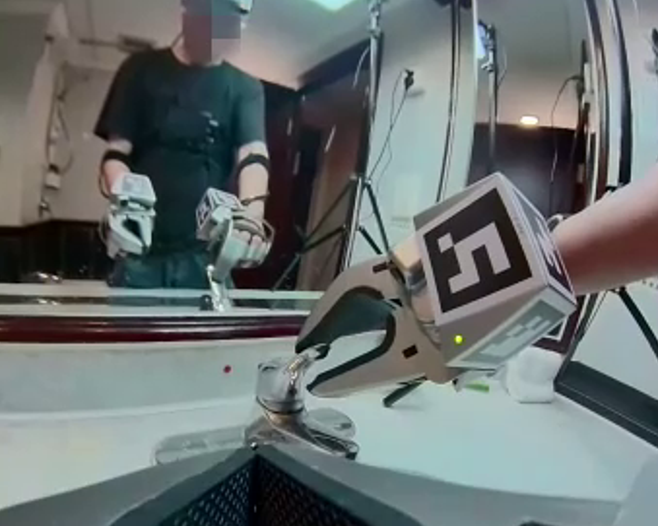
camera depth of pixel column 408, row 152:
1071 millimetres.
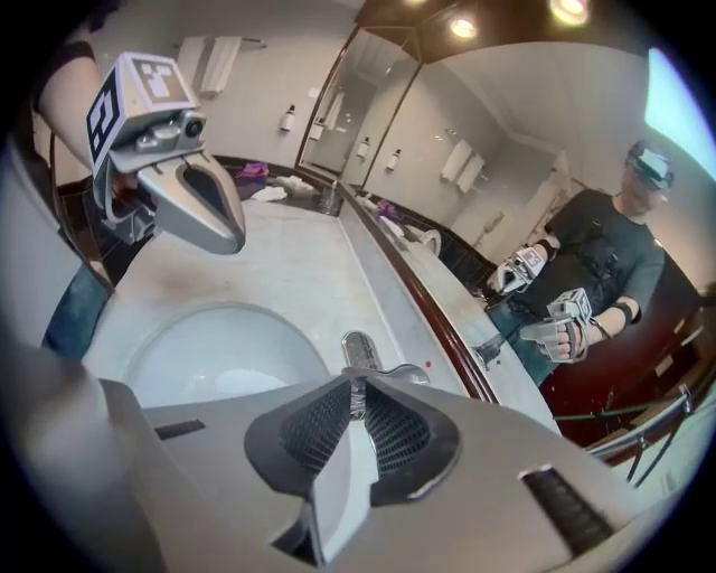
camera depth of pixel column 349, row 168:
1092 millimetres.
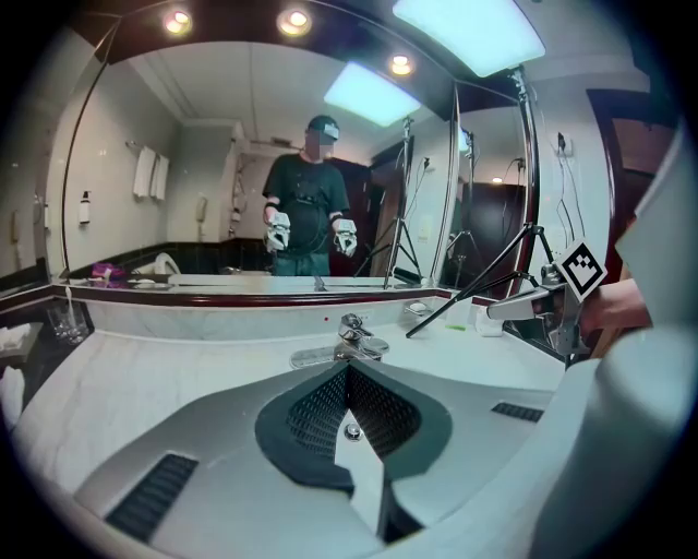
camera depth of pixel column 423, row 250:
993 millimetres.
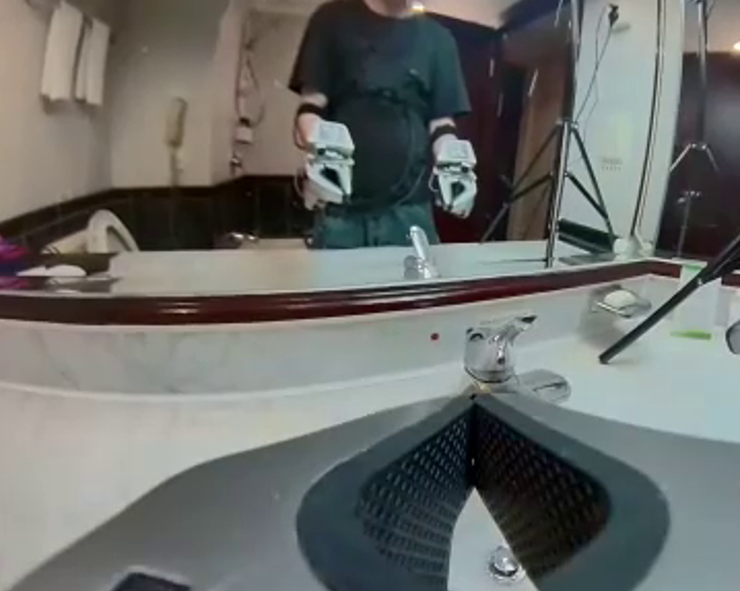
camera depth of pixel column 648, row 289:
456 millimetres.
